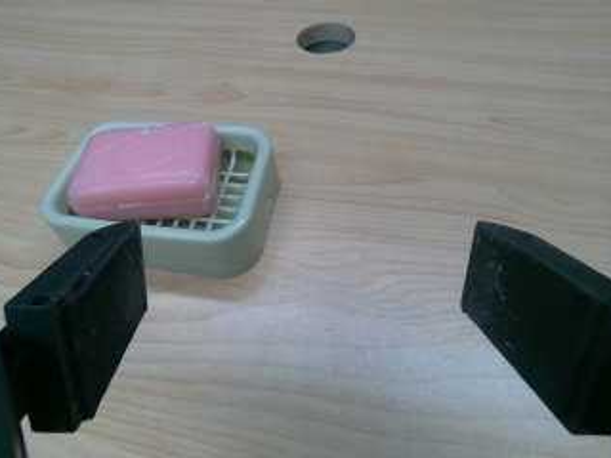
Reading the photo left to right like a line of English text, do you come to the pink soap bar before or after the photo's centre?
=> before
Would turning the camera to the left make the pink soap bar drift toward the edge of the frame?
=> no
